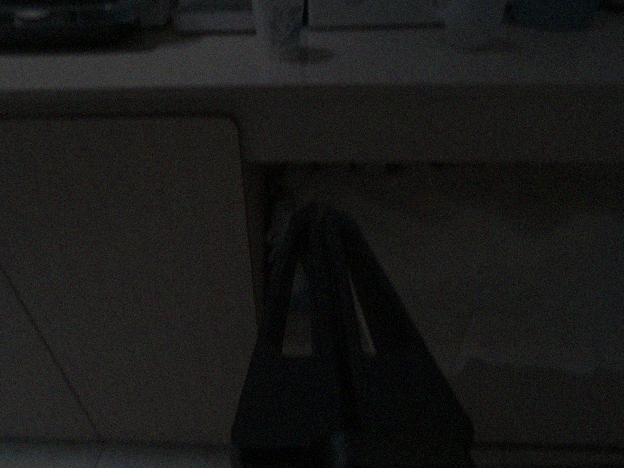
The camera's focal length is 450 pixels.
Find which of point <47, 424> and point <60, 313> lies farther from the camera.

Point <47, 424>.

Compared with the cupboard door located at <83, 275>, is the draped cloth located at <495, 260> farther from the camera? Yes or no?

Yes.

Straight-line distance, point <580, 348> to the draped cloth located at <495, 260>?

8.8 inches.

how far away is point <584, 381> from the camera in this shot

35.5 inches.

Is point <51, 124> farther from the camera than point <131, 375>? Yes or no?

No.

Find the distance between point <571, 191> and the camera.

33.6 inches.

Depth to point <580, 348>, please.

32.7 inches.

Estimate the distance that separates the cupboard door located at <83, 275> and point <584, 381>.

37.5 inches.

